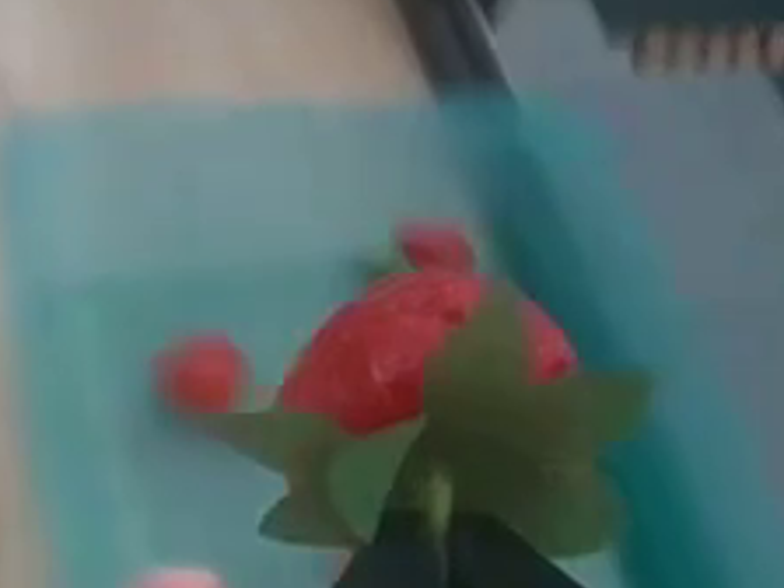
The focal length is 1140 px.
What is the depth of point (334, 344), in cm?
12.5
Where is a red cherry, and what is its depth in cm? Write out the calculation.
Position in the image: (197, 365)
Edge pixels: (159, 372), (246, 372)
Apparent size = 246 - 159 = 87 px
True size ≈ 2.7 cm
Depth = focal length · true size / apparent size = 1140 · 2.7 / 87 = 35.4 cm
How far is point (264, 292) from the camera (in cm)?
37.4
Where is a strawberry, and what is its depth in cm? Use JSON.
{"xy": [355, 379], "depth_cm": 12.1}
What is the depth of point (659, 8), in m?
1.883
